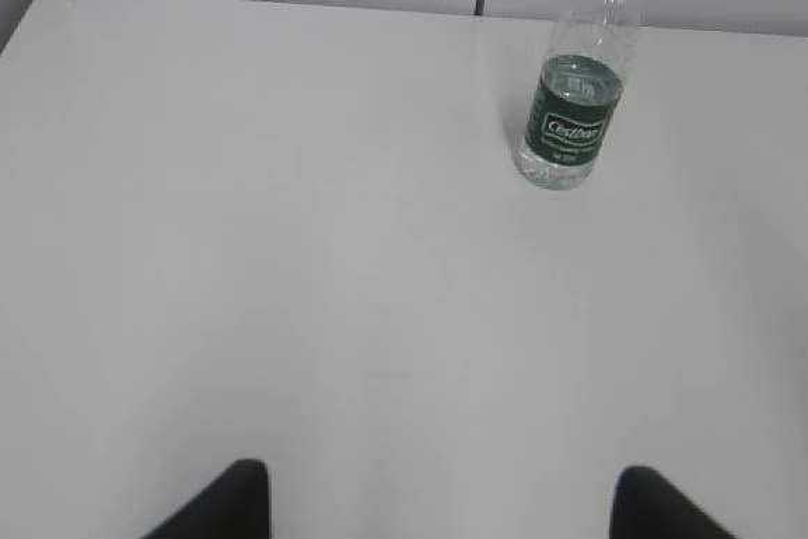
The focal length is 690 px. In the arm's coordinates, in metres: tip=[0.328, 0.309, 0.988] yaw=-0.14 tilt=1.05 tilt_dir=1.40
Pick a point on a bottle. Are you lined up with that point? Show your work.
Bottle: pixel (593, 41)
Spot straight below the gripper: below the image
Gap right in the image ≈ 0.100 m
Gap up in the image ≈ 0.365 m
Image right, in the arm's axes = (cos(yaw), sin(yaw)) = (cos(-0.14), sin(-0.14)) = (0.990, -0.140)
Image up, in the arm's axes = (-sin(yaw), cos(yaw)) = (0.140, 0.990)
Move = gap right × image right + gap up × image up = 0.100 × (0.990, -0.140) + 0.365 × (0.140, 0.990) = (0.150, 0.347) m
Target = tip + move = (0.328, 0.309) + (0.150, 0.347) = (0.478, 0.656) m
Length of the move = √(0.150² + 0.347²) = 0.378 m
Lined up (within 0.02 m)? 0.378 ≥ 0.02, so no
